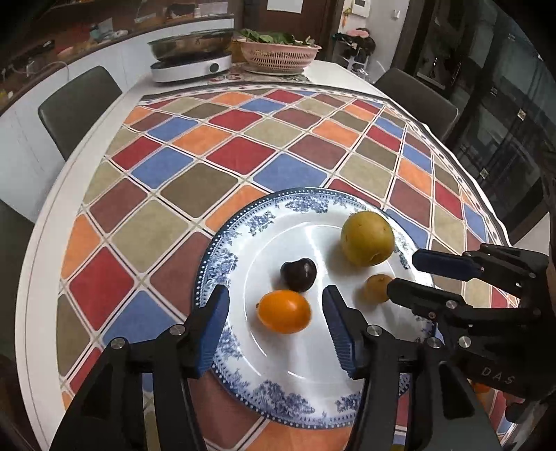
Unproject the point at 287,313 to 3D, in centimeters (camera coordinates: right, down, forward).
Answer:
(0.8, 5.1, 13.4)

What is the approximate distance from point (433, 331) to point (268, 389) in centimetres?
15.2

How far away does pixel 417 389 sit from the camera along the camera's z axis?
0.051m

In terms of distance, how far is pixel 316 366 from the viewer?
0.136 meters

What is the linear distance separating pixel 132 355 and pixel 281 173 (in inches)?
9.05

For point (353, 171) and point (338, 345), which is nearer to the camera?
point (338, 345)

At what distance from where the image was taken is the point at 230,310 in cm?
14.9

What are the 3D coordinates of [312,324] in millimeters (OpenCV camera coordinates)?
(28, 69, 154)

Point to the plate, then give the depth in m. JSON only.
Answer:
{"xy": [222, 257], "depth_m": 0.169}

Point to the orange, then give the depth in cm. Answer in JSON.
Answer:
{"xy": [284, 311], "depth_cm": 13.4}

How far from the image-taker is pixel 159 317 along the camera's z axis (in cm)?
14.7

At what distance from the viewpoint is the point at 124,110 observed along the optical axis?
34.4 cm

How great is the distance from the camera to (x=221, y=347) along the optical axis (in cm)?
13.2

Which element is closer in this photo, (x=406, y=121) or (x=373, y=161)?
(x=373, y=161)

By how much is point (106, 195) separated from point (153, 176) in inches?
2.82

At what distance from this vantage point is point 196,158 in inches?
9.88

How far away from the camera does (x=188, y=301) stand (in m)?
0.157

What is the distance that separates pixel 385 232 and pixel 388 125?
368mm

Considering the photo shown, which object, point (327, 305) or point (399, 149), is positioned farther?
point (399, 149)
